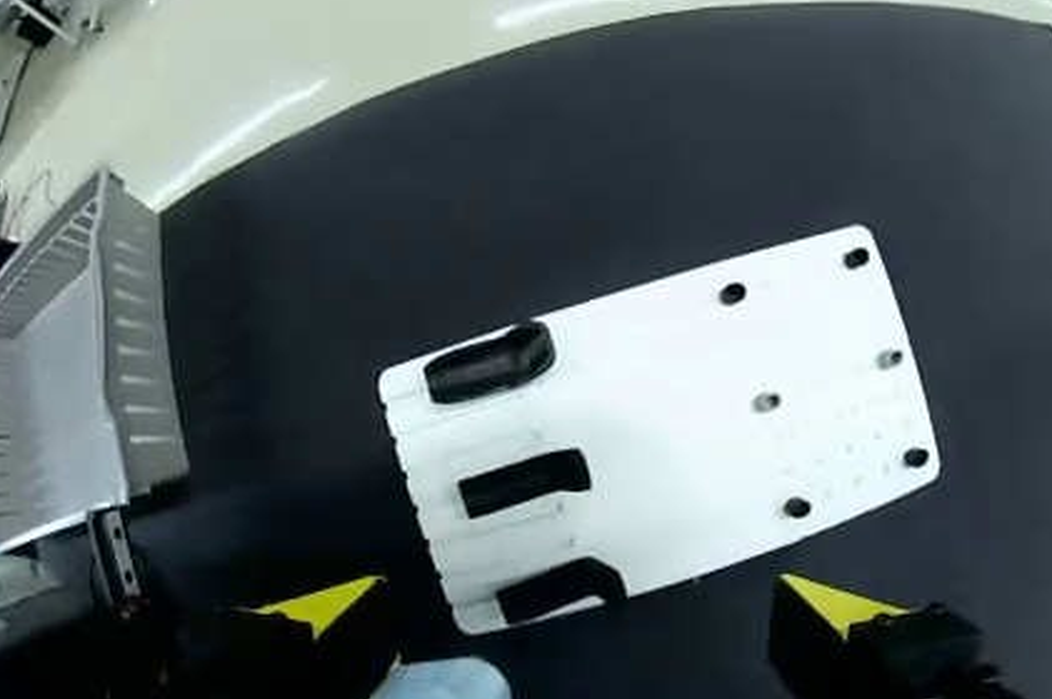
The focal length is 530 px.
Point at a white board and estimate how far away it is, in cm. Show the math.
Position in the image: (710, 413)
Edges: (622, 292), (707, 574)
Span in pixels = √((707 − 622)² + (574 − 292)²) = 295 px
Real span ≈ 15.8 cm
Depth = focal length × real span / span in pixels = 530 × 15.8 / 295 = 28.4 cm
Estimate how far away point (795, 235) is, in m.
0.281
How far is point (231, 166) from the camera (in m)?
0.290
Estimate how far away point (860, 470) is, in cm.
27.1
